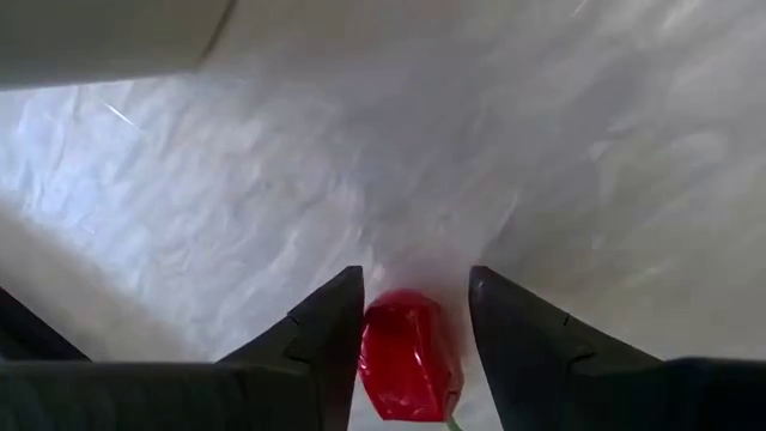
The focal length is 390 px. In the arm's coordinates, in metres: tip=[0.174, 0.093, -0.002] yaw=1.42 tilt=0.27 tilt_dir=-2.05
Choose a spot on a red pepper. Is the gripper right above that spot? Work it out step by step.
Red pepper: pixel (411, 372)
Where the gripper would land: (427, 271)
Gap right in the image ~ -0.001 m
Gap up in the image ~ -0.025 m
Image right, in the arm's axes = (cos(yaw), sin(yaw)) = (cos(1.42), sin(1.42)) = (0.150, 0.989)
Image up, in the arm's axes = (-sin(yaw), cos(yaw)) = (-0.989, 0.150)
Move = gap right * image right + gap up * image up = -0.001 * (0.150, 0.989) + (-0.025) * (-0.989, 0.150) = (0.025, -0.005) m
Target = tip + move = (0.174, 0.093) + (0.025, -0.005) = (0.199, 0.088) m
Length of the move = sqrt(0.025**2 + (-0.005)**2) = 0.025 m
Lined up (within 0.02 m)? 0.025 >= 0.02, so no
